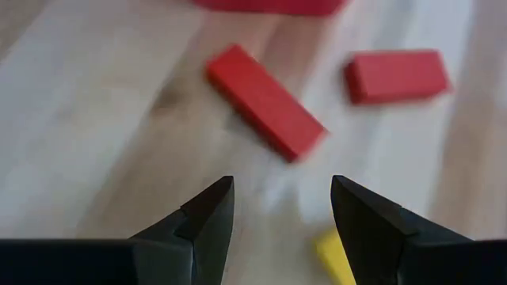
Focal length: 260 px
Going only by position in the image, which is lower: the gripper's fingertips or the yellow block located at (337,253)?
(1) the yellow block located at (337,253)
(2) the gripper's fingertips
(1)
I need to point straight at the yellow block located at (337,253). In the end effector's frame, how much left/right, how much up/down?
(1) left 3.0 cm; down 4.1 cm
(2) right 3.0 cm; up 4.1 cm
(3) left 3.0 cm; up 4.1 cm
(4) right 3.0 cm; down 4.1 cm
(4)
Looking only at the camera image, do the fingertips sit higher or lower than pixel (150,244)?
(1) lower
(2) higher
(2)
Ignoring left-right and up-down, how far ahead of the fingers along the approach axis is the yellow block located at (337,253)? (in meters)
0.005 m
